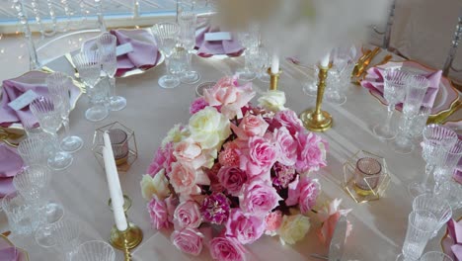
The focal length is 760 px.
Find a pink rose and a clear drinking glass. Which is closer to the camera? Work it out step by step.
Pink rose: pixel (229, 97), depth ~ 154.6 cm
Clear drinking glass: pixel (64, 100), depth ~ 178.9 cm
Compare the depths: 154.6 < 178.9
Closer: pink rose
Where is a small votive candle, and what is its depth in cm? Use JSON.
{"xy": [118, 145], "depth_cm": 174.3}
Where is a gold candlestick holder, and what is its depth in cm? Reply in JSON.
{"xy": [316, 114], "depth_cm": 186.1}
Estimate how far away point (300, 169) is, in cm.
158.5
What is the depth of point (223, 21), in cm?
95.1
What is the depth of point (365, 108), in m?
1.923
